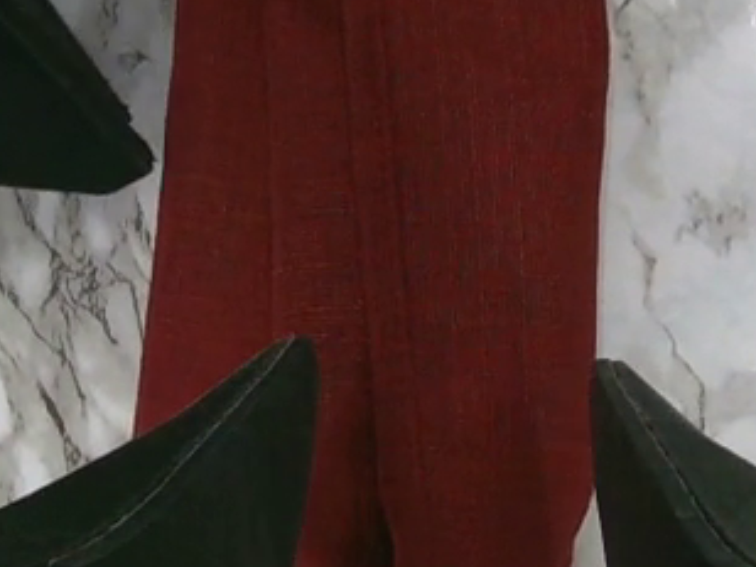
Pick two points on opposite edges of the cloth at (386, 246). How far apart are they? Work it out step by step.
Physical size ≈ 9.6 cm
Endpoints: (158, 237), (597, 255)
Size in pixels = sqrt((597 - 158)^2 + (255 - 237)^2) = 439 px
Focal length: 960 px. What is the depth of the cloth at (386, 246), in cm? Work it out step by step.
Distance = focal length * physical size / size in pixels = 960 * 9.6 / 439 = 21.0 cm
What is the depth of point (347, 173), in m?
0.193
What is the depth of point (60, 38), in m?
0.183
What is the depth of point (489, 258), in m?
0.192
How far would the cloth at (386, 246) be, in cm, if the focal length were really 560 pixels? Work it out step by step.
Distance = focal length * physical size / size in pixels = 560 * 9.6 / 439 = 12.2 cm
